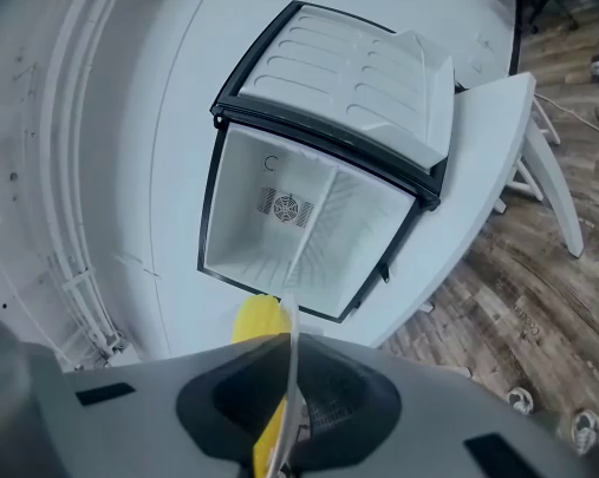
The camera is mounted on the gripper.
[request] Q: distance between the spot at [184, 149] and the spot at [409, 104]?
A: 1.166 metres
B: 2.112 metres
[reply] A: 1.166 metres
[request] At what distance from the camera does the spot at [151, 191] appear?
A: 0.719 metres
B: 1.064 metres
[reply] B: 1.064 metres
[request] please estimate depth for the spot at [324, 79]
A: 0.266 metres
B: 0.387 metres
C: 0.563 metres
[reply] A: 0.266 metres
[request] The spot at [221, 214] or the spot at [409, 104], farther from camera?
A: the spot at [409, 104]
B: the spot at [221, 214]
[reply] B: the spot at [221, 214]
[request] Distance from camera to the spot at [151, 332] minus distance to the spot at [254, 333]: what is it?
A: 1.755 metres
B: 2.948 metres
[reply] A: 1.755 metres
[request] Give the depth of the spot at [184, 149] relative to the camera.
A: 1.739 metres
B: 0.927 metres
[reply] B: 0.927 metres
[request] Q: distance between the spot at [324, 79] and the spot at [151, 191]?
A: 2.545 metres
B: 1.381 metres
[reply] B: 1.381 metres
